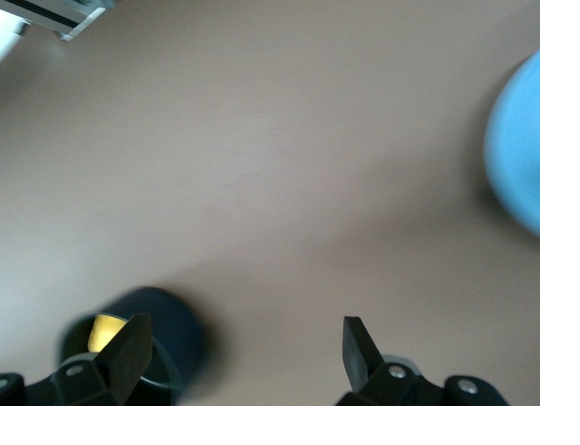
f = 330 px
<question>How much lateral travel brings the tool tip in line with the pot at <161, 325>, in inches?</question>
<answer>left: 4.7</answer>
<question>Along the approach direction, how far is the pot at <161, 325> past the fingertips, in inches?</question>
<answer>8.2</answer>
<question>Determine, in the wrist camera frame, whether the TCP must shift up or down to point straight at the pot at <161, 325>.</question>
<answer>down</answer>
